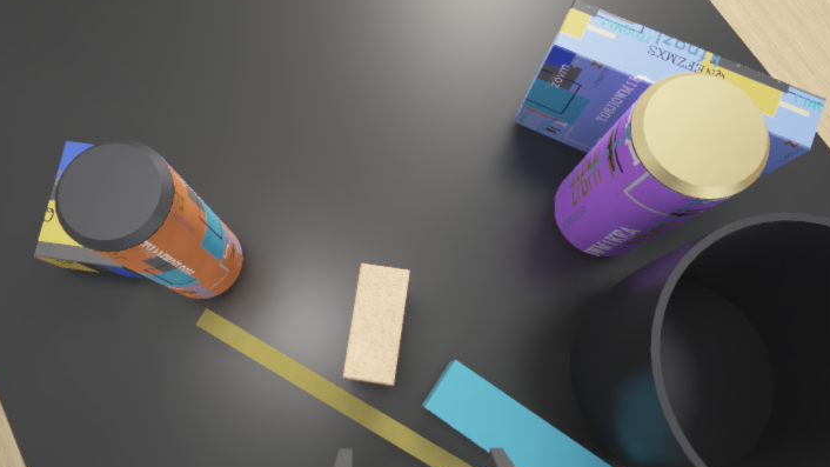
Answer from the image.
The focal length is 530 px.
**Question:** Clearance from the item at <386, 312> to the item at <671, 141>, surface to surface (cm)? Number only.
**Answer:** 11.5

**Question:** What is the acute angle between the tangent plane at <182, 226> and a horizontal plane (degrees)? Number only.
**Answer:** 90

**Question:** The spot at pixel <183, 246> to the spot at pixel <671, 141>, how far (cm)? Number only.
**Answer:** 24.0

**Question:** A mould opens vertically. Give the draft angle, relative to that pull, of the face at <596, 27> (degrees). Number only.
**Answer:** 90

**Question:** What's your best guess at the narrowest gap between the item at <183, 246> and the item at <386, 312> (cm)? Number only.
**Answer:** 8.3

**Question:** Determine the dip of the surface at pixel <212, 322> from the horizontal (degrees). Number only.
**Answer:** 0

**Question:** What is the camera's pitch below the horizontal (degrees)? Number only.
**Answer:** 73

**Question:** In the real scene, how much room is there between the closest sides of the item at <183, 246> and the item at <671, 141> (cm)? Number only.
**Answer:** 21.5

